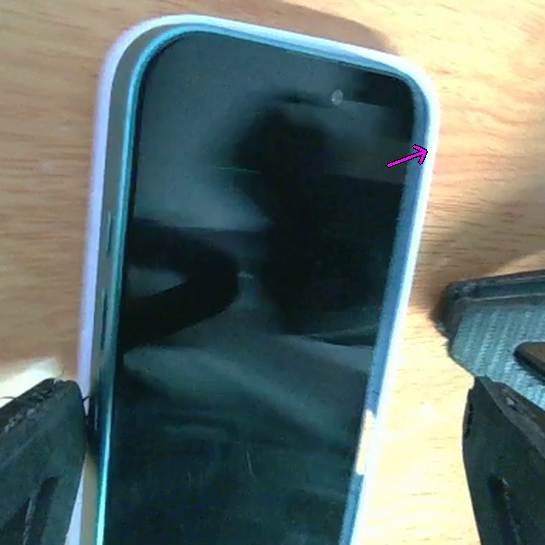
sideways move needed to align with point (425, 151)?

Right: 3.2 cm

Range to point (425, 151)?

12.1 cm

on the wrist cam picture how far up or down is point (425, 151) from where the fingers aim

Up: 3.2 cm

